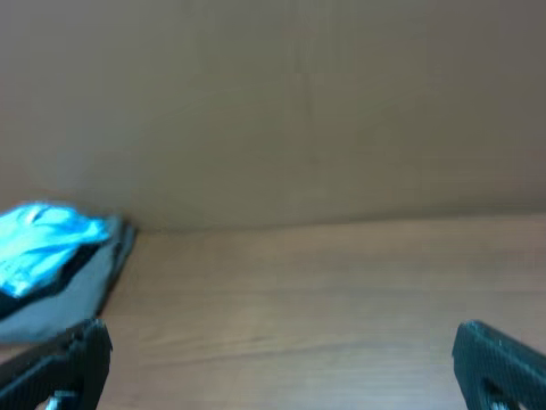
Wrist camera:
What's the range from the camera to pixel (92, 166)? About 72.9 centimetres.
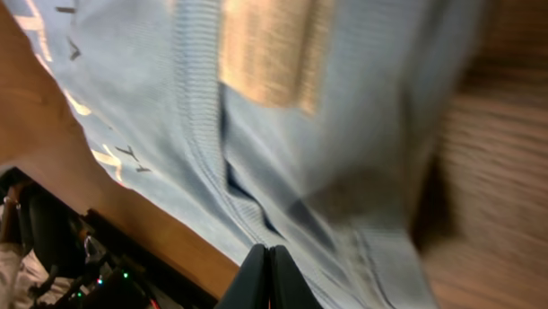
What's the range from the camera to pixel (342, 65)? About 7.2 centimetres.
